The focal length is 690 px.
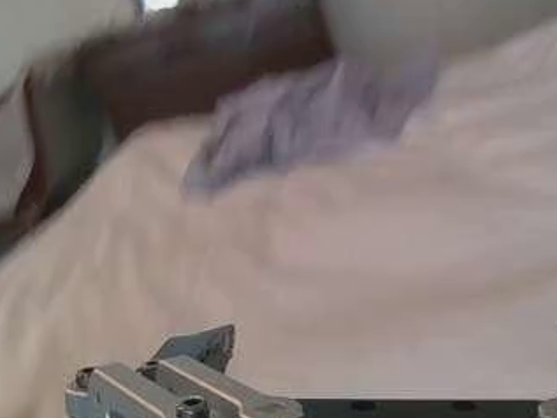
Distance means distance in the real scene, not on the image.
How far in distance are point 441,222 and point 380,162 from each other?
307 mm

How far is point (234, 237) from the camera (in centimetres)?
96.5

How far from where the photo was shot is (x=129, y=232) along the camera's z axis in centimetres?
114.3

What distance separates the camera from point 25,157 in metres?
3.189

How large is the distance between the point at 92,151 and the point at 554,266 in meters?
3.349

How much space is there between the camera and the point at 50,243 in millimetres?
1225

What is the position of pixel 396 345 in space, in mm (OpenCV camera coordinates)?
(105, 121, 607)

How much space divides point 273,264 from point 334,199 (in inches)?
6.98

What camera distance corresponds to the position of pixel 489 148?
0.976 m

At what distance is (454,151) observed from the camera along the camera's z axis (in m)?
1.022

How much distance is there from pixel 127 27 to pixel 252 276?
2603 mm

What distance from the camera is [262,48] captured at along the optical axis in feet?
10.416

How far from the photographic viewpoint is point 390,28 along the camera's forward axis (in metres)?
3.564

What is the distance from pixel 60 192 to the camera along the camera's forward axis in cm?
339.7

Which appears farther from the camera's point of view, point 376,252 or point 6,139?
point 6,139

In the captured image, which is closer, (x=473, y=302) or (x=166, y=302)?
(x=473, y=302)

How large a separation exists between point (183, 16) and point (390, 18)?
1.092m

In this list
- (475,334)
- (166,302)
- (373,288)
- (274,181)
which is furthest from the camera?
(274,181)

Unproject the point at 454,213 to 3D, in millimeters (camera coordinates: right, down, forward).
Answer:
(211, 5, 809)

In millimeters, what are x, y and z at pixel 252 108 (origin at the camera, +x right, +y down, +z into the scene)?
(-49, -202, 1388)

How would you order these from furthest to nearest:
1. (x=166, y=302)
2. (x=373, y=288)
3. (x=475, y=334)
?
(x=166, y=302), (x=373, y=288), (x=475, y=334)

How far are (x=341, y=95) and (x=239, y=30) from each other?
1.957 m
